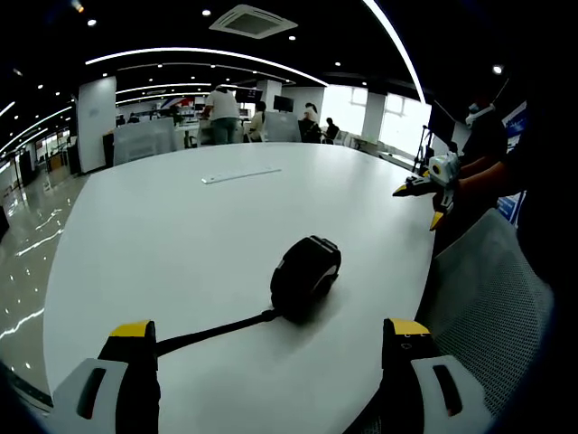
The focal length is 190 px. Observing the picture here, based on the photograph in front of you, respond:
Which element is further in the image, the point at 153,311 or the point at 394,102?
the point at 394,102

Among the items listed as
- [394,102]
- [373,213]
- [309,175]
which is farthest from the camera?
[394,102]

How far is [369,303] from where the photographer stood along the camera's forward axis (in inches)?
9.26

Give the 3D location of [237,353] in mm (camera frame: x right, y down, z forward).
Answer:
(-44, 127, 165)

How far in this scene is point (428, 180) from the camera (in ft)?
1.229

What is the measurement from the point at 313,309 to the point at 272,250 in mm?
121

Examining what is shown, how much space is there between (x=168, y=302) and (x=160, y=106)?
737.5 centimetres

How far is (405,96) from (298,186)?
6.299 meters

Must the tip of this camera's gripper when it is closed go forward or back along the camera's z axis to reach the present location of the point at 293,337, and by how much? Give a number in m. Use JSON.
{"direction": "forward", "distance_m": 0.073}

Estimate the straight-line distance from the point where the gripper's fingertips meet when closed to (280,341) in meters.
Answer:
0.092

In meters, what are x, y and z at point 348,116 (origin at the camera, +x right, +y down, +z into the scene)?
(2.308, -3.879, 5.457)

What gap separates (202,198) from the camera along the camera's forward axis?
0.435 metres

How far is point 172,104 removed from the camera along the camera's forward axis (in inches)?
184.98

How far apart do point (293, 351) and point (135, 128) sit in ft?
5.012

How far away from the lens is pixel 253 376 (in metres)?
0.145

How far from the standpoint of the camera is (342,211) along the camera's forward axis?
0.464 meters

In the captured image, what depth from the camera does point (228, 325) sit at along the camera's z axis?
190 mm

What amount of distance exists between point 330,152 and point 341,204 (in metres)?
0.889

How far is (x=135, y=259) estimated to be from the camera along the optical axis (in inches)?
9.51

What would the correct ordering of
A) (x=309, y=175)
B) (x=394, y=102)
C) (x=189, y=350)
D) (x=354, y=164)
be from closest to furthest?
(x=189, y=350) < (x=309, y=175) < (x=354, y=164) < (x=394, y=102)

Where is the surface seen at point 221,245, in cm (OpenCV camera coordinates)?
(-9.7, 2.6, 30.3)

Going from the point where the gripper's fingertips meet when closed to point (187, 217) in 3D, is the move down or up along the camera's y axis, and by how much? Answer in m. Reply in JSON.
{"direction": "up", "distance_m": 0.083}

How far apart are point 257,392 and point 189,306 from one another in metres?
0.128

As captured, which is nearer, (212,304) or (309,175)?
(212,304)

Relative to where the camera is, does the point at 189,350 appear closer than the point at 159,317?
Yes

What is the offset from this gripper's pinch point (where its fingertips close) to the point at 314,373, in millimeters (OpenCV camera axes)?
(31, 88, 37)

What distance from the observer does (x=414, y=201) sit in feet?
2.151
